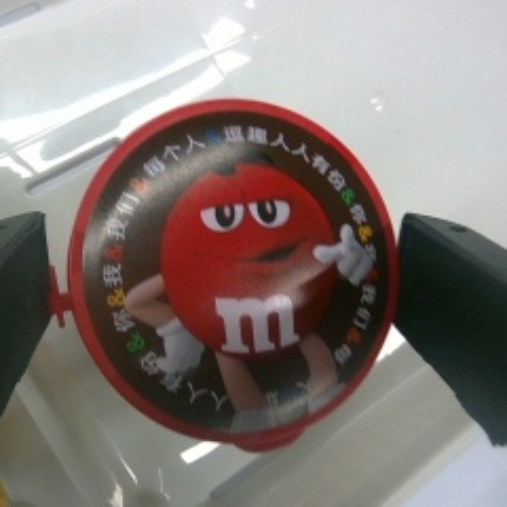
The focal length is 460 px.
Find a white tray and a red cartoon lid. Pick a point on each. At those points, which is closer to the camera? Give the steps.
White tray: at (474, 94), depth: about 19.3 cm
Red cartoon lid: at (235, 269), depth: about 7.6 cm
Depths: 7.6 < 19.3
Closer: red cartoon lid
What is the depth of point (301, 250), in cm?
7.9
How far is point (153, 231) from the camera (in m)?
0.075
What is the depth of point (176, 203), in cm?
7.6
